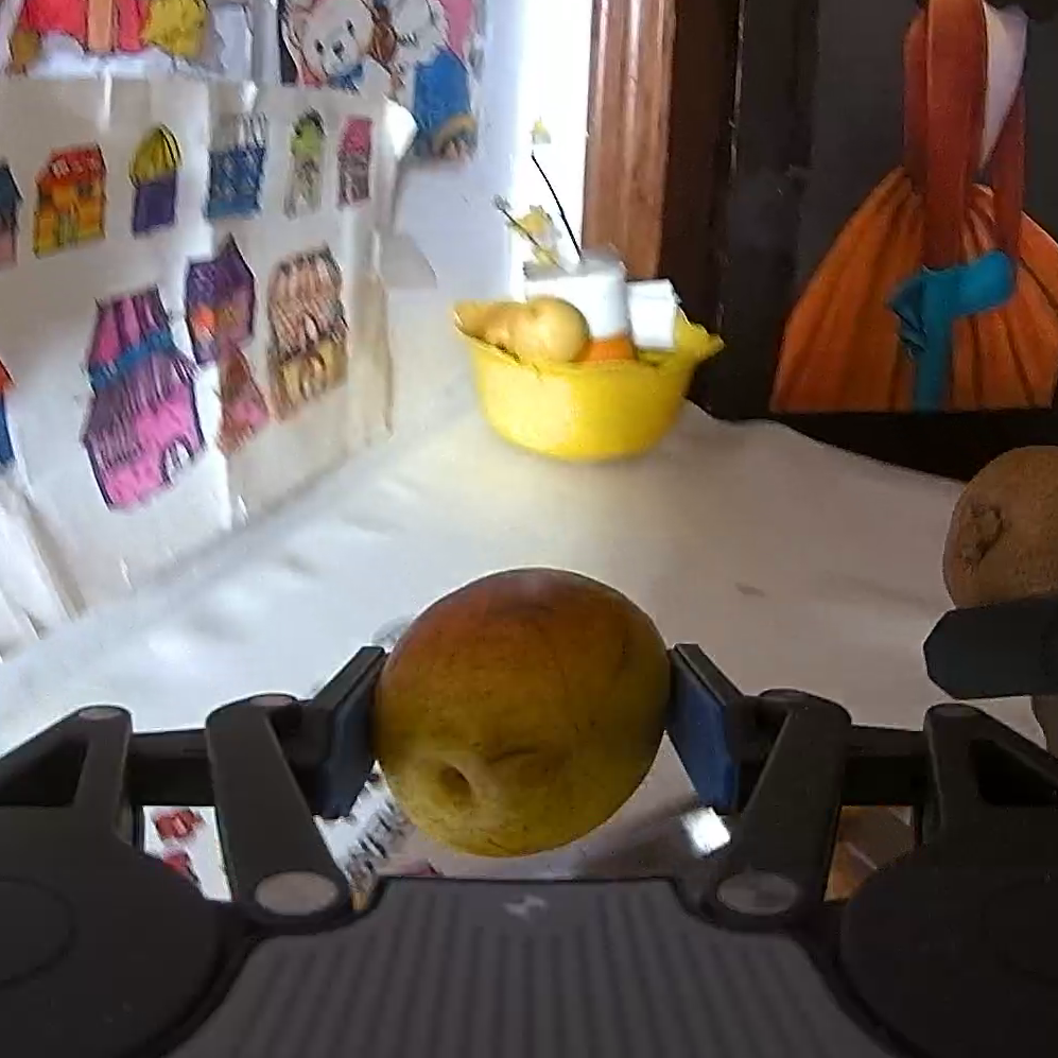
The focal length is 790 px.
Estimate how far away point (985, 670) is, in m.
0.135
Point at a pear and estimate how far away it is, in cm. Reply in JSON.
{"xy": [521, 710], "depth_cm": 11.2}
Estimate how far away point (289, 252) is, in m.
0.460
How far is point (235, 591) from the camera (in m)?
0.448
